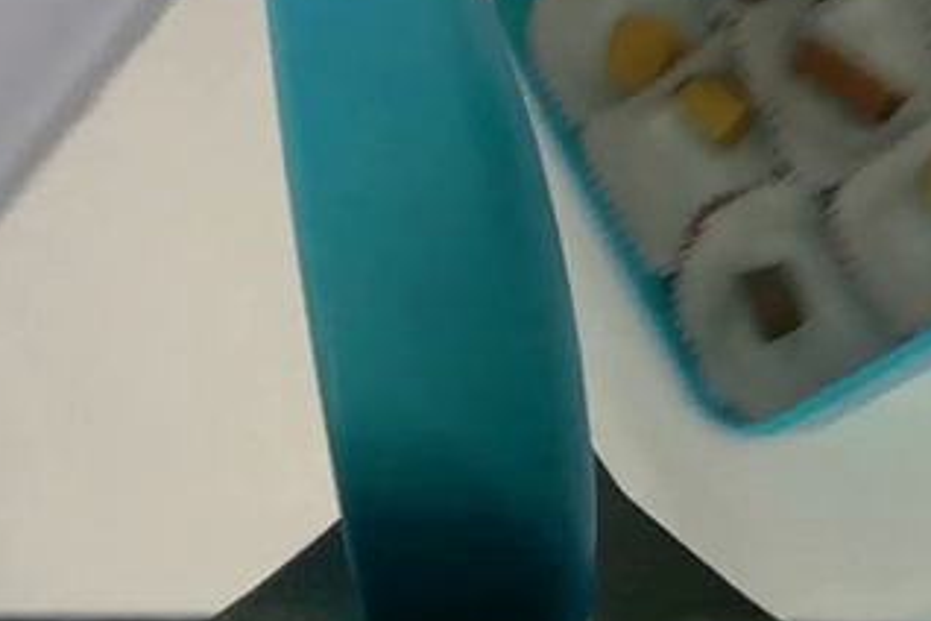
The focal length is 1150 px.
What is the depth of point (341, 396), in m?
0.064
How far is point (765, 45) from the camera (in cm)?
39.1
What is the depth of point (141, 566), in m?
0.512
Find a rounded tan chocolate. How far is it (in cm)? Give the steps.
Position in the image: (642, 42)
Edges: (609, 78), (665, 22)
Span in the image = √((665 − 609)² + (78 − 22)²) = 79 px
Actual span ≈ 2.7 cm
Distance = focal length × actual span / span in the image = 1150 × 2.7 / 79 = 39.3 cm
